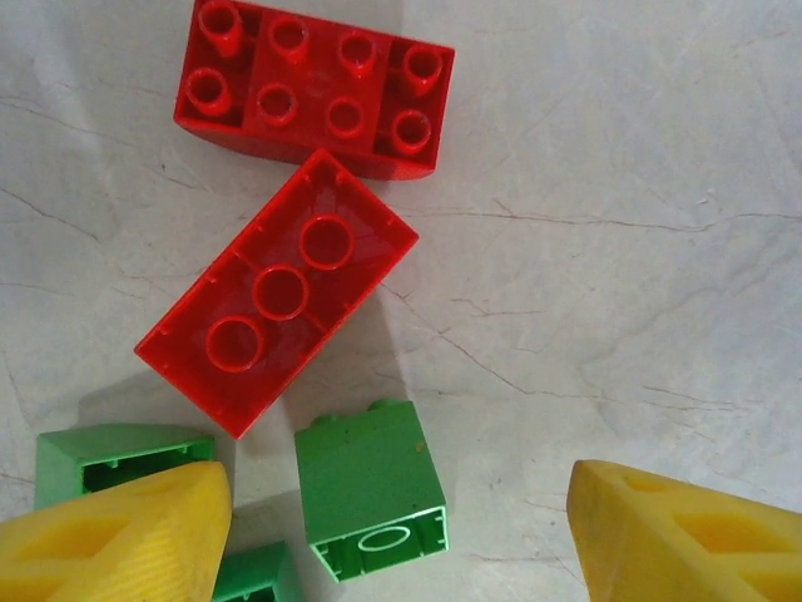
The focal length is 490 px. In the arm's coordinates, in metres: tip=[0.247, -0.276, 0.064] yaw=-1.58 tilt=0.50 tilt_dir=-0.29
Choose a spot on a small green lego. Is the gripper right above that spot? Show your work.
Small green lego: pixel (372, 489)
Where the gripper would land: (383, 455)
Offset right in the image: about -0.003 m
Offset up in the image: about -0.007 m
Image right, in the arm's axes = (cos(yaw), sin(yaw)) = (cos(-1.58), sin(-1.58)) = (-0.009, -1.000)
Image up, in the arm's axes = (-sin(yaw), cos(yaw)) = (1.000, -0.009)
Move = offset right * image right + offset up * image up = -0.003 * (-0.009, -1.000) + (-0.007) * (1.000, -0.009) = (-0.007, 0.003) m
Goal = tip + move = (0.247, -0.276) + (-0.007, 0.003) = (0.240, -0.273) m
Length of the move = sqrt((-0.007)^2 + 0.003^2) = 0.008 m
Lined up (within 0.02 m)? 0.008 < 0.02, so yes
